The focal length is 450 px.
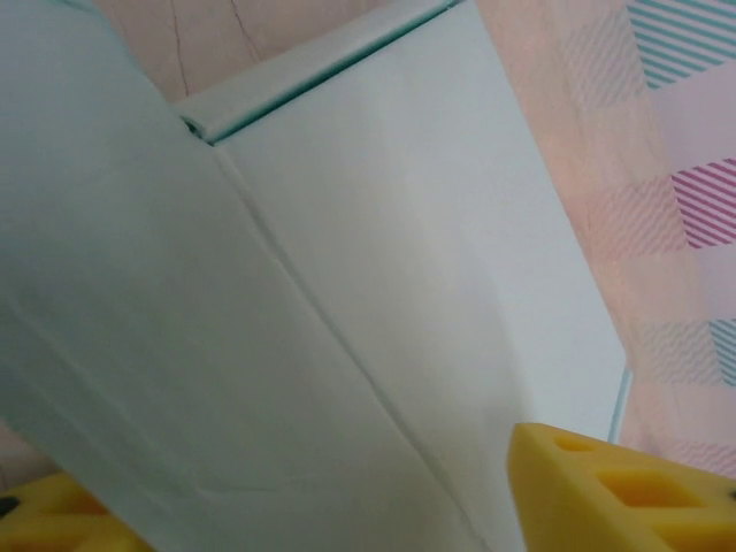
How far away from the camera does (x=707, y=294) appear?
0.494 m

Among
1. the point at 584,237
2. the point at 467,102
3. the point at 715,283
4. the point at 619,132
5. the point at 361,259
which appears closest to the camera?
the point at 361,259

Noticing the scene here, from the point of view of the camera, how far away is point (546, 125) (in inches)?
9.94

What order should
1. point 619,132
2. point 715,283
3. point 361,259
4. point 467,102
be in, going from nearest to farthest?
point 361,259 < point 467,102 < point 619,132 < point 715,283

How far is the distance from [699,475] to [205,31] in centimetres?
13.6

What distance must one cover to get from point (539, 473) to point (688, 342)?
0.432 m

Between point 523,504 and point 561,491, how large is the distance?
0.019 metres

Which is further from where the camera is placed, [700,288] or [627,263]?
[700,288]

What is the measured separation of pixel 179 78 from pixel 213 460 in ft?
0.287

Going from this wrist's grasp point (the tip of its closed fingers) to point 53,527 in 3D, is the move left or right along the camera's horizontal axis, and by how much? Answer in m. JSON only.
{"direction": "left", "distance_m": 0.041}

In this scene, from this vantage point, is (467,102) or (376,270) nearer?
(376,270)

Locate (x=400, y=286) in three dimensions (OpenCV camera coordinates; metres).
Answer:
(0.008, 0.002, 0.093)

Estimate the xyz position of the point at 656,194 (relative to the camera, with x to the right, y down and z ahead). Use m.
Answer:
(0.265, -0.075, 0.404)

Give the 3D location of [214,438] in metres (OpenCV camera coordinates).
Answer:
(-0.021, 0.023, 0.064)

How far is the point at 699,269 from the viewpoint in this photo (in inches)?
19.23

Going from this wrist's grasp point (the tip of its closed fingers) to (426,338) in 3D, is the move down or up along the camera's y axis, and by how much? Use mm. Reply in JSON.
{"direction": "up", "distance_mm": 22}

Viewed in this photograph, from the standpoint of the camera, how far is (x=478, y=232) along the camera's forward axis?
0.371 ft

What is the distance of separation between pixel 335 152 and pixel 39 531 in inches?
2.85

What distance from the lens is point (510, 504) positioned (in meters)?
0.107

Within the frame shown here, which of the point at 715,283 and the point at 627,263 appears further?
the point at 715,283

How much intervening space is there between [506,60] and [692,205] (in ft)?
1.200

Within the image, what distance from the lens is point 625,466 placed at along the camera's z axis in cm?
7.0

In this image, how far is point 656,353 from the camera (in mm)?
340

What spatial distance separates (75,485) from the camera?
0.221 feet

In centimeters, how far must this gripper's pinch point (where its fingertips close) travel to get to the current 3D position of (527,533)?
3.3

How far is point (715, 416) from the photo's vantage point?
452mm

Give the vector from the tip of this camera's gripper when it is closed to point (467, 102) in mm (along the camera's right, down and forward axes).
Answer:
(26, -80, 23)
